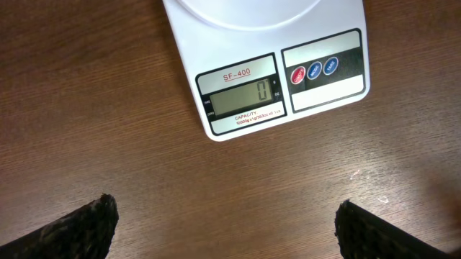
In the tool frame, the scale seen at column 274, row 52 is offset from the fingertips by 4 cm right, 4 cm up and 13 cm forward.
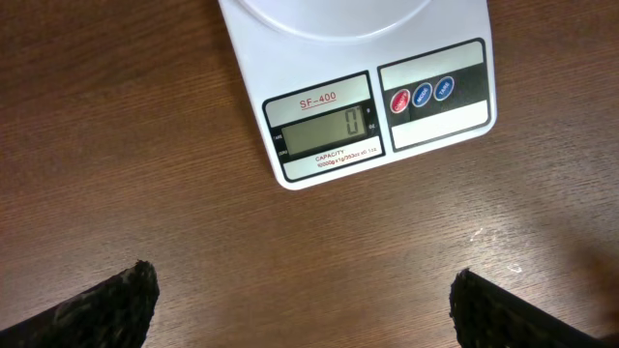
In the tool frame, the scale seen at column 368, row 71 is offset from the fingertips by 4 cm right, 4 cm up and 13 cm forward.
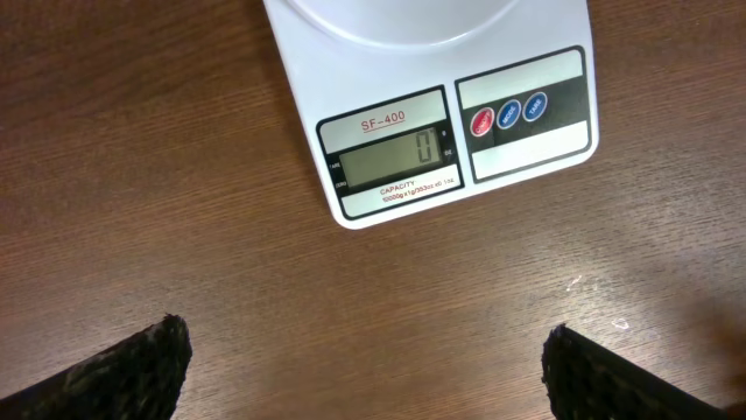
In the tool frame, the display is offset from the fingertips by 2 cm right, 1 cm up and 12 cm forward.
